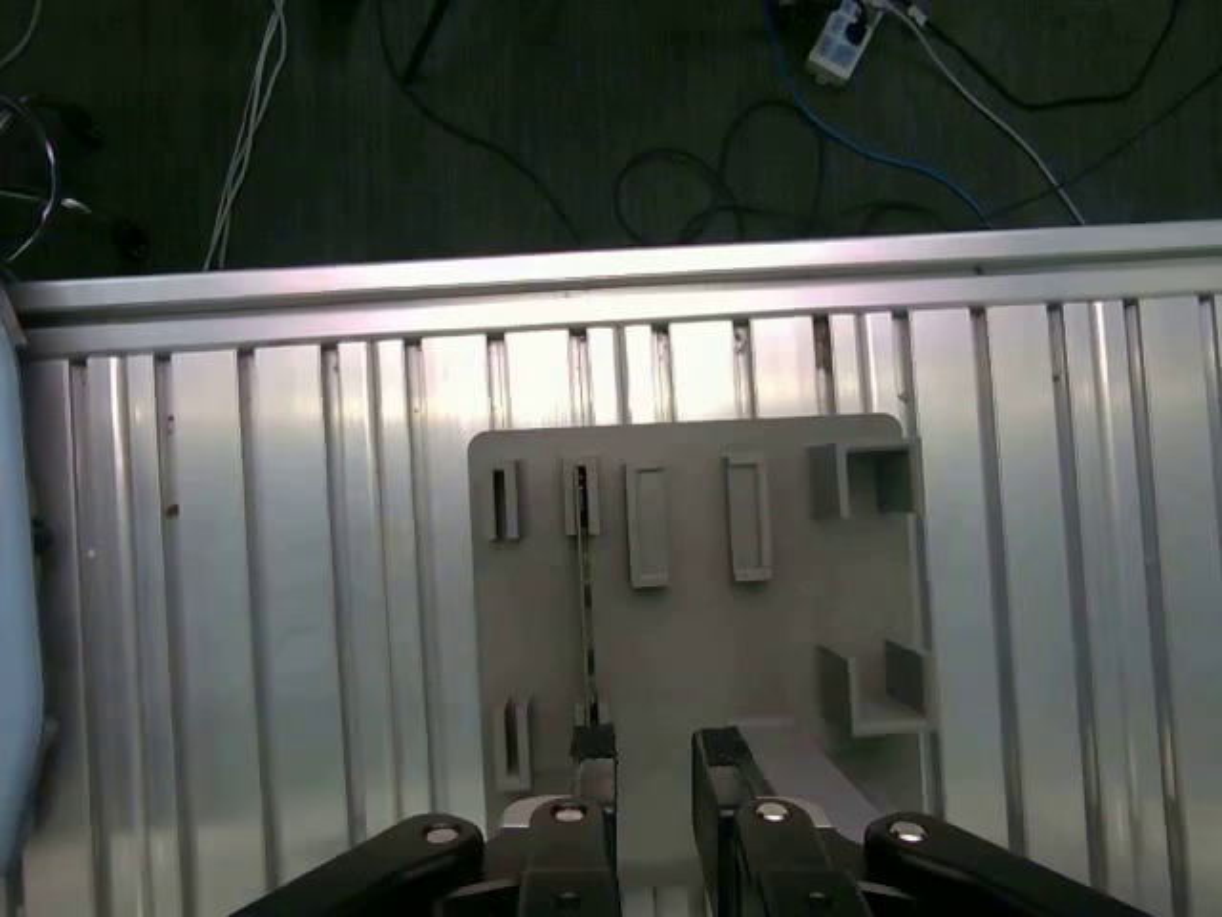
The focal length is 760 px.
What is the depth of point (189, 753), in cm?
35.2
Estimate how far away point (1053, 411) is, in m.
0.373
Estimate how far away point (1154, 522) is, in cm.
37.4
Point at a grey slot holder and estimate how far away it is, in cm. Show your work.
Position in the image: (892, 711)
Opposite edges: (821, 693), (924, 685)
Size in pixels = sqrt((924 - 821)^2 + (693 - 685)^2) = 103 px
True size: about 4.5 cm
Distance = focal length * true size / size in pixels = 760 * 4.5 / 103 = 33.2 cm
